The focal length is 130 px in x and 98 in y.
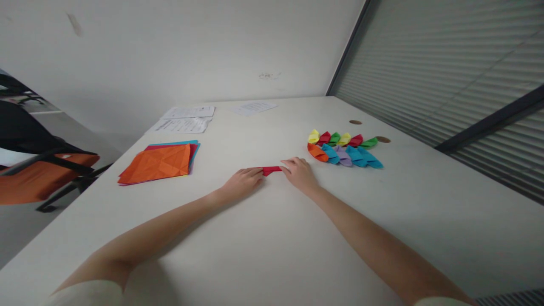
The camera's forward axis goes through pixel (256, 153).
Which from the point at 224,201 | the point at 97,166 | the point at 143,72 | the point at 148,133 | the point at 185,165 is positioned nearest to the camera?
the point at 224,201

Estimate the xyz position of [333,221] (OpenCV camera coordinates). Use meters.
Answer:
(0.168, 0.196, 0.292)

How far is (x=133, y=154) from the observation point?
509mm

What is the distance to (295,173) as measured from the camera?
36.1cm

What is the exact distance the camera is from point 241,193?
33.4cm

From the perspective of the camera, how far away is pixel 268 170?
1.396 feet

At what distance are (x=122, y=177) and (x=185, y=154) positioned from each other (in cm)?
19.9

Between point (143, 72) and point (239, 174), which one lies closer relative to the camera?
point (239, 174)

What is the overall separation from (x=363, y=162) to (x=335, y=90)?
2.957 ft

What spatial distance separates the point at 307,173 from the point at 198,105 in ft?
2.947

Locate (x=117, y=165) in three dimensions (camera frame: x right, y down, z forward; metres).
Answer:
(-0.479, 0.055, 0.465)

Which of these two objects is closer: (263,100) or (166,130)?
(166,130)

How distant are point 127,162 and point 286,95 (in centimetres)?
105.2

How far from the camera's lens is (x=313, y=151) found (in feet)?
1.588

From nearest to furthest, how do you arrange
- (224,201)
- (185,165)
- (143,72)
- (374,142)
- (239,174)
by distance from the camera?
(224,201), (239,174), (185,165), (374,142), (143,72)

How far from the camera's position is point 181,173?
0.426m

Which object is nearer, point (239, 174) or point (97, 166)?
point (239, 174)

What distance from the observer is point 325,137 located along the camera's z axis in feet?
1.784

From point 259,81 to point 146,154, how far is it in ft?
2.950

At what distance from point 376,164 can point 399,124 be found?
0.451 m

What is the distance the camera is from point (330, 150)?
0.484 meters

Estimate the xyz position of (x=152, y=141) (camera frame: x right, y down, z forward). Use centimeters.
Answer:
(-43.9, -6.4, 57.1)

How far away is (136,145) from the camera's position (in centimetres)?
55.9
